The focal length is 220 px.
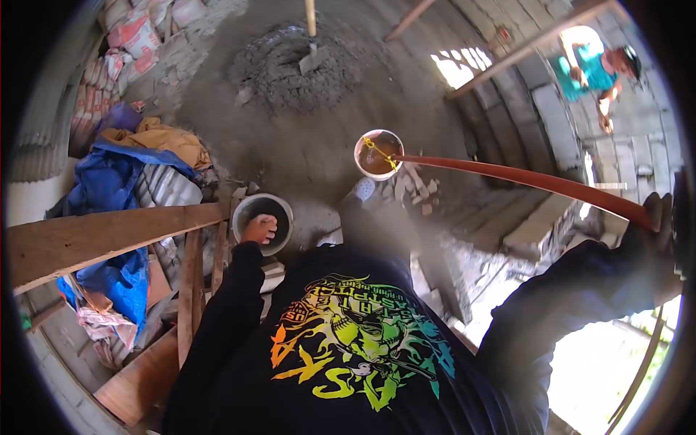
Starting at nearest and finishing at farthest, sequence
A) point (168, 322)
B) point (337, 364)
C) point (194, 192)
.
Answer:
point (337, 364)
point (194, 192)
point (168, 322)

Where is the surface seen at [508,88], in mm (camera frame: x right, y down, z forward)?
(920, -774, 861)

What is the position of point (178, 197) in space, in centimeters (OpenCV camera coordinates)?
(-91.6, -13.7, 93.2)

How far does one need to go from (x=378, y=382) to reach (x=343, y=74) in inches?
60.03

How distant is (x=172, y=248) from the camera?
87.8cm

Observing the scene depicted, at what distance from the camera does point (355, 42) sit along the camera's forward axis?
1211 mm

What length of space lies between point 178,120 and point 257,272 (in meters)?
1.55

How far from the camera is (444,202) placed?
1470 mm

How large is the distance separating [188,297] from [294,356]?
0.89 metres

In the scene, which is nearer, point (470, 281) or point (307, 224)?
point (307, 224)

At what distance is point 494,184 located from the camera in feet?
4.60

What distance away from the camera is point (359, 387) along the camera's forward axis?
0.530 feet

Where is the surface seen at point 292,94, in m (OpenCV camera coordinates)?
(-0.349, -0.789, 1.182)

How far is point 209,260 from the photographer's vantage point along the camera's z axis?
1194 mm

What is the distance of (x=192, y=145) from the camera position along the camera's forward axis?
41.33 inches

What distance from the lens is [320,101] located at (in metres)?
1.25

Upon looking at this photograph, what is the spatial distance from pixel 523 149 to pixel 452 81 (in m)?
0.82

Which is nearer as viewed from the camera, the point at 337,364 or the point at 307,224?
the point at 337,364

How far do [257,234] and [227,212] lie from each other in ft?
2.62

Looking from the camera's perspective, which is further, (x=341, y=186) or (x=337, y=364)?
(x=341, y=186)

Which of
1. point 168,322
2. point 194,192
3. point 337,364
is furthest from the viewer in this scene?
point 168,322

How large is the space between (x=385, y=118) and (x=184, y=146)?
129.4cm

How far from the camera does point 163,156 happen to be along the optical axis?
32.40 inches
